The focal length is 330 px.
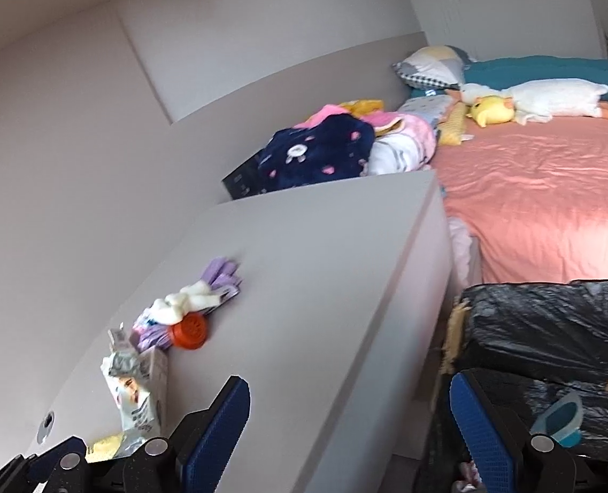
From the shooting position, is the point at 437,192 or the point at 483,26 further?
the point at 483,26

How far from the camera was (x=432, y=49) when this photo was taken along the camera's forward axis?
64.45 inches

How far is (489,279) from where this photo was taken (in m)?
0.763

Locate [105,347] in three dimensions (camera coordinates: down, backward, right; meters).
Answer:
(0.147, -0.446, -0.330)

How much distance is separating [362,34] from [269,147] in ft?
3.302

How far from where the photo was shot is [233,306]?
36.5 cm

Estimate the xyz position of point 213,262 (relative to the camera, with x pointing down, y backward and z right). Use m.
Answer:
(0.019, -0.434, -0.123)

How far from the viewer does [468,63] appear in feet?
5.335

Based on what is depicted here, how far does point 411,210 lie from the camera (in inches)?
14.63

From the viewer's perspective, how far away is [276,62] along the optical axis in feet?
2.899

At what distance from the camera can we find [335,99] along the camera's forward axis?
113.5cm

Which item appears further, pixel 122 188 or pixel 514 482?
pixel 122 188

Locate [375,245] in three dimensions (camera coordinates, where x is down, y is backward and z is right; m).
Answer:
(-0.001, -0.344, 0.076)

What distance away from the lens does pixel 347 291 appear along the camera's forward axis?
30.4cm

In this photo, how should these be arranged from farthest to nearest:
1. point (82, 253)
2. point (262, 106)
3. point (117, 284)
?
point (262, 106) → point (117, 284) → point (82, 253)

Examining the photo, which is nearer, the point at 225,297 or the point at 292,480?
the point at 292,480

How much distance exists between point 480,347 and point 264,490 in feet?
0.958

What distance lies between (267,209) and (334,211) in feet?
0.519

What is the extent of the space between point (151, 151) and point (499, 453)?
699mm

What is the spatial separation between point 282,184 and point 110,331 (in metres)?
0.473

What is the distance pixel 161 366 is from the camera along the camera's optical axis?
31.8 cm

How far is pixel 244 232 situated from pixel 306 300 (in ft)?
0.798

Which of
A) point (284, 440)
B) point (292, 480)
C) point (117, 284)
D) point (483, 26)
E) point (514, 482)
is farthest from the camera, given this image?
point (483, 26)
